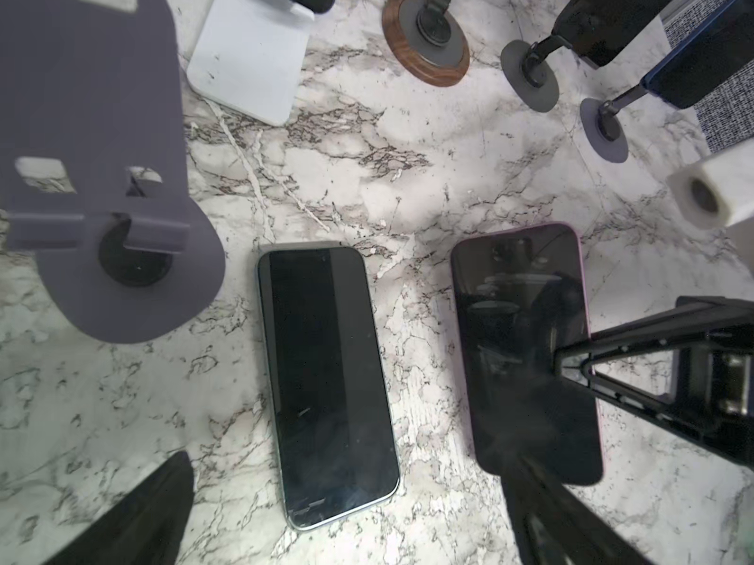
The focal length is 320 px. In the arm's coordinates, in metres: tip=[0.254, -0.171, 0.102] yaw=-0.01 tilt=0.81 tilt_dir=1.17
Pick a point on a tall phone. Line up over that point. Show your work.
Tall phone: at (331, 409)
Spot straight below the gripper: (283, 432)
Gap right in the image: about 0.027 m
Gap up in the image: about 0.009 m
Image right, in the arm's axes = (cos(yaw), sin(yaw)) = (cos(-0.01), sin(-0.01)) = (1.000, -0.010)
Image up, in the arm's axes = (-sin(yaw), cos(yaw)) = (0.010, 1.000)
Move = gap right * image right + gap up * image up = 0.027 * (1.000, -0.010) + 0.009 * (0.010, 1.000) = (0.027, 0.009) m
Goal = tip + move = (0.254, -0.171) + (0.027, 0.009) = (0.281, -0.162) m
Distance to move = sqrt(0.027^2 + 0.009^2) = 0.028 m
Lined up before the move (within 0.02 m)? 0.028 >= 0.02, so no
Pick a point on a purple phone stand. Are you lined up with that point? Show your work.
Purple phone stand: at (53, 78)
Spot straight below the gripper: (283, 432)
Gap right in the image: about -0.086 m
Gap up in the image: about 0.098 m
Image right, in the arm's axes = (cos(yaw), sin(yaw)) = (cos(-0.01), sin(-0.01)) = (1.000, -0.010)
Image up, in the arm's axes = (-sin(yaw), cos(yaw)) = (0.010, 1.000)
Move = gap right * image right + gap up * image up = -0.086 * (1.000, -0.010) + 0.098 * (0.010, 1.000) = (-0.085, 0.099) m
Goal = tip + move = (0.254, -0.171) + (-0.085, 0.099) = (0.169, -0.072) m
Distance to move = sqrt((-0.085)^2 + 0.099^2) = 0.130 m
Lined up (within 0.02 m)? 0.130 >= 0.02, so no
